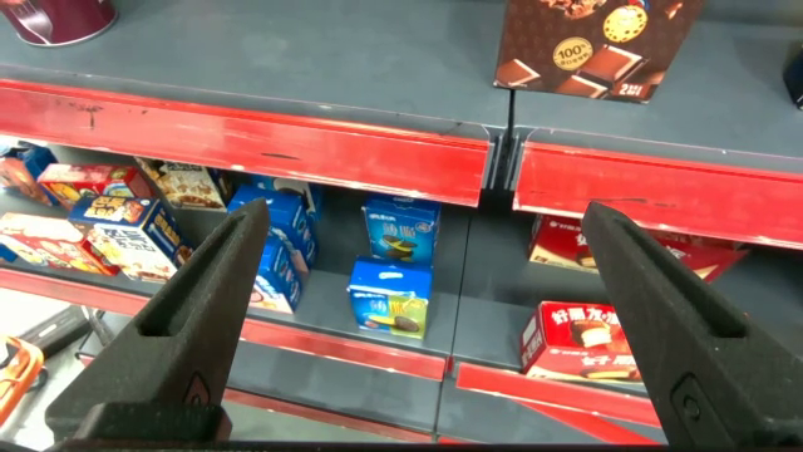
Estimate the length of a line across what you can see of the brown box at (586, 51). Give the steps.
Physical size: about 8.7 cm
Edge pixels: (499, 51), (676, 51)
Size in the image = 676 - 499 = 177 px
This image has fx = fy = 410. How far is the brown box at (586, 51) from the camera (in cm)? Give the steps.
Depth = focal length * physical size / size in the image = 410 * 8.7 / 177 = 20.2 cm
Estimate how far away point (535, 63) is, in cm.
22.5
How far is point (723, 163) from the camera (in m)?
0.208
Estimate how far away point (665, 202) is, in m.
0.222
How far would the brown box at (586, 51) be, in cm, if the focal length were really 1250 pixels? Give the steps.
Depth = focal length * physical size / size in the image = 1250 * 8.7 / 177 = 61.4 cm
